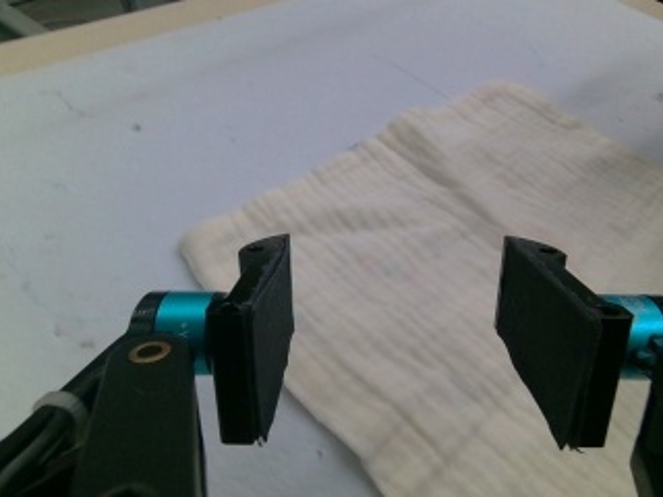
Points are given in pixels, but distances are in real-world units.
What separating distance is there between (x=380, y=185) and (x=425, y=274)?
0.218 feet

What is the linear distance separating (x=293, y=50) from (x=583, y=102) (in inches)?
9.20

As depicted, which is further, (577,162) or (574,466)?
(577,162)

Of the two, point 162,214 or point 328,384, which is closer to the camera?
point 328,384

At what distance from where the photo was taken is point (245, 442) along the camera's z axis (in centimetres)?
7.7

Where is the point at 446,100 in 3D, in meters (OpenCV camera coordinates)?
(0.086, -0.110, 0.330)

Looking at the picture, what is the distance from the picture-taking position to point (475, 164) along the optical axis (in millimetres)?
286

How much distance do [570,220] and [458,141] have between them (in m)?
0.088

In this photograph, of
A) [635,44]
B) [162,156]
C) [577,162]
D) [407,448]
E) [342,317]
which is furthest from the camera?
[635,44]

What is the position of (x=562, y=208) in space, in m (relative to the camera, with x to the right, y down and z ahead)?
(0.142, -0.025, 0.268)

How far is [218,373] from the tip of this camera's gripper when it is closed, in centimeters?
5.2

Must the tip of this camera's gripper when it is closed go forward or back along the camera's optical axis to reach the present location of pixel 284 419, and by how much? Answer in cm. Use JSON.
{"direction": "forward", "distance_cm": 6.6}

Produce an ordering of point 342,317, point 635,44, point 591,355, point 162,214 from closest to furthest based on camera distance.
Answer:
point 591,355, point 342,317, point 162,214, point 635,44

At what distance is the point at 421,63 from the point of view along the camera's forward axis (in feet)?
1.184

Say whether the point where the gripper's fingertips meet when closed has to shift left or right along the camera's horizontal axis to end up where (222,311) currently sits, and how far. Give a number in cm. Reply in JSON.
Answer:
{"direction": "left", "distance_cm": 3.3}

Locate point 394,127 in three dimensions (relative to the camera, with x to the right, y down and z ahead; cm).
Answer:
(4.3, -8.2, 30.1)

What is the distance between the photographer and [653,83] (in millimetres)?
377

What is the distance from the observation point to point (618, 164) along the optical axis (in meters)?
0.300

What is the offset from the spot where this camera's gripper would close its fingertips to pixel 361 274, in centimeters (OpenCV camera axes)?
(0.0, 0.5, 11.2)

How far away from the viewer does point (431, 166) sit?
0.281m

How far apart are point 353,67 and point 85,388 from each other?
0.325 meters

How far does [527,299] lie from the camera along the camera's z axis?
9.1cm

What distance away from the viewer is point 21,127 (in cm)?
27.2

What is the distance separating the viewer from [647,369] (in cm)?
7.3

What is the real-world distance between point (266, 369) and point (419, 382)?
12.7cm

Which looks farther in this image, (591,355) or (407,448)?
(407,448)

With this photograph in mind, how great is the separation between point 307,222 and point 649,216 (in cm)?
21.3
